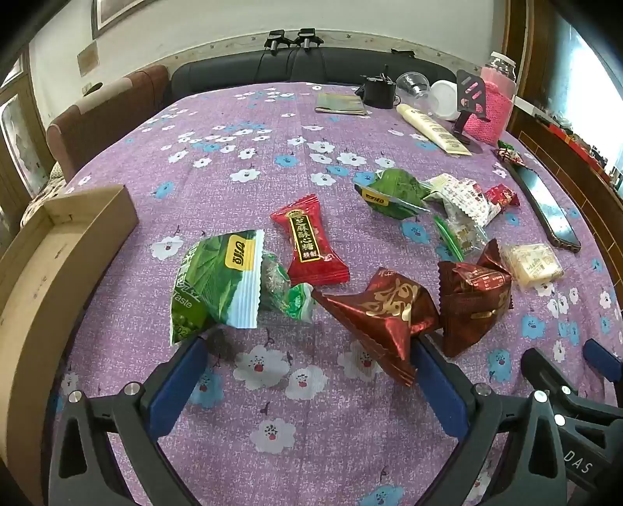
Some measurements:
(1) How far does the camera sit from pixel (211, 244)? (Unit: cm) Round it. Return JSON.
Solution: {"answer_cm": 10}
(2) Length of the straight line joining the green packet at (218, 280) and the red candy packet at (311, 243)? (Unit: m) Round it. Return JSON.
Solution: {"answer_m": 0.05}
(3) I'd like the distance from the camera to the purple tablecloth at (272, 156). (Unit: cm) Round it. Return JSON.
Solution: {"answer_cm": 21}
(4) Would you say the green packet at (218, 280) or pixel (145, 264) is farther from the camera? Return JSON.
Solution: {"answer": "pixel (145, 264)"}
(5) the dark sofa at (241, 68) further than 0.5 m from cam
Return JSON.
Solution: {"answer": true}
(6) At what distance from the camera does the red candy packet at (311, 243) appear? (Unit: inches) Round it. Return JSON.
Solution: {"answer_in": 5}
